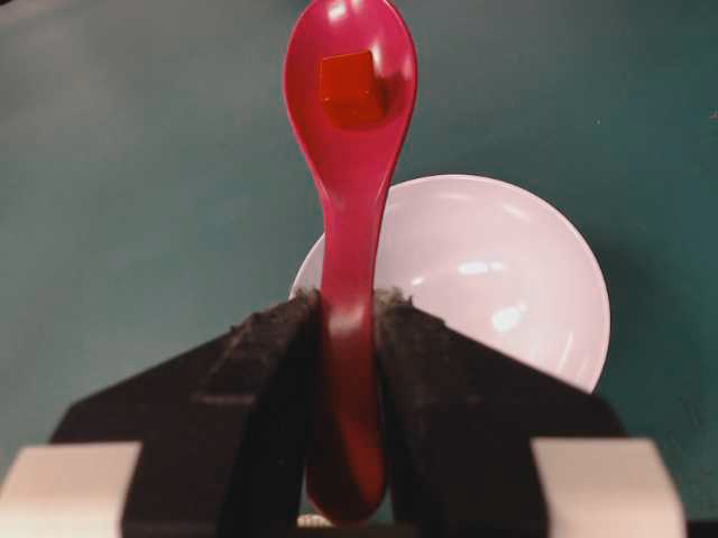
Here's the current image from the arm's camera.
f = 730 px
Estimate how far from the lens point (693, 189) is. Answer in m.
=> 0.405 m
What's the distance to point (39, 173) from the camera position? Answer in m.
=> 0.567 m
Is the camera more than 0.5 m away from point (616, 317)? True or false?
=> False
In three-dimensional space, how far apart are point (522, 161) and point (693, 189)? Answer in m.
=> 0.098 m
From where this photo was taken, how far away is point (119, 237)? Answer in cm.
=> 51.3 cm
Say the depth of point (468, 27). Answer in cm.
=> 50.5 cm
